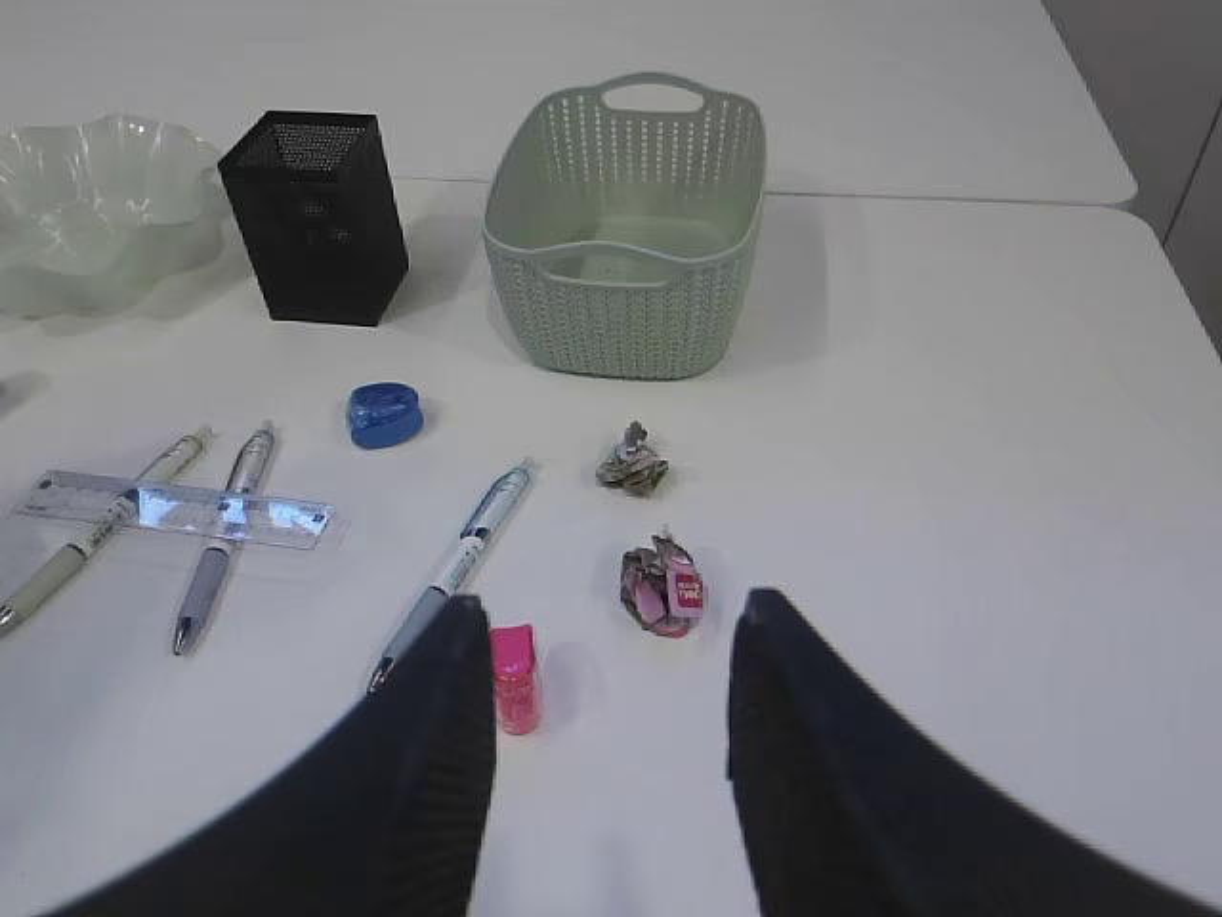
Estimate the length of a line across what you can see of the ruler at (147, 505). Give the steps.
Actual size ≈ 16.3 cm
Opposite edges: (29, 491), (325, 527)
Size in pixels = √((325 − 29)² + (527 − 491)²) = 298 px
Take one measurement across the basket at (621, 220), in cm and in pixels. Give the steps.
Actual size ≈ 15.8 cm
Opposite edges: (487, 204), (755, 242)
Size in pixels = √((755 − 487)² + (242 − 204)²) = 271 px
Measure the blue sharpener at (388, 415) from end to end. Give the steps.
Actual size ≈ 3.9 cm
Opposite edges: (348, 415), (422, 415)
Size in pixels = 422 − 348 = 74 px
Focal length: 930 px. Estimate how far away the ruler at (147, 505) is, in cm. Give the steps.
Distance from the camera = focal length × actual size / size in pixels = 930 × 16.3 / 298 = 50.9 cm
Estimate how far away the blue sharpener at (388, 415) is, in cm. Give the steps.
Distance from the camera = focal length × actual size / size in pixels = 930 × 3.9 / 74 = 49.0 cm
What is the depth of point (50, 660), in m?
0.424
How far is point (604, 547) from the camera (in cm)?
46.1
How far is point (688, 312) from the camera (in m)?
0.506
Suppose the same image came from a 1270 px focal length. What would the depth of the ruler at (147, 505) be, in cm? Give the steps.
Distance from the camera = focal length × actual size / size in pixels = 1270 × 16.3 / 298 = 69.5 cm
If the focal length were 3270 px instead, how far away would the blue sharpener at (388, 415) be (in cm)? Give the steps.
Distance from the camera = focal length × actual size / size in pixels = 3270 × 3.9 / 74 = 172.3 cm
